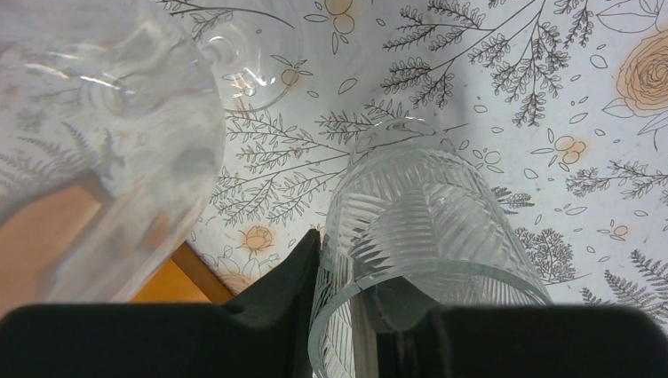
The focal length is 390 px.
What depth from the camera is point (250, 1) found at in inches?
7.11

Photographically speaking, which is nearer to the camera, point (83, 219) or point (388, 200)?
point (388, 200)

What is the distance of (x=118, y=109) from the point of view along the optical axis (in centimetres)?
21.7

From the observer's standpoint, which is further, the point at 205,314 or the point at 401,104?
the point at 401,104

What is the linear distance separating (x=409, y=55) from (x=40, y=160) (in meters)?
0.24

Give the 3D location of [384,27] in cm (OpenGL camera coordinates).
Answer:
(2.4, 7.7, -18.2)

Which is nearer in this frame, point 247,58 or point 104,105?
point 247,58

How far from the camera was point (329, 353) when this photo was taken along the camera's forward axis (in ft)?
0.40

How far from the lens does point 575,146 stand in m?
0.20

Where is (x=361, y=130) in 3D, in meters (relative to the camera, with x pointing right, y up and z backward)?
(0.015, 0.031, -0.207)

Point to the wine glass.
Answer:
(418, 232)

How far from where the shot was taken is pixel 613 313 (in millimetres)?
33

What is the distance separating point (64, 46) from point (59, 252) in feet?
0.50

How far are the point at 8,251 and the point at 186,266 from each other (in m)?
0.15

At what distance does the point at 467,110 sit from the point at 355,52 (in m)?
0.07

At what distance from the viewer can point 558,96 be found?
0.19 metres

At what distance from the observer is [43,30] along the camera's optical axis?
0.20 meters

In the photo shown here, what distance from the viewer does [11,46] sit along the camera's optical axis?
0.677 feet
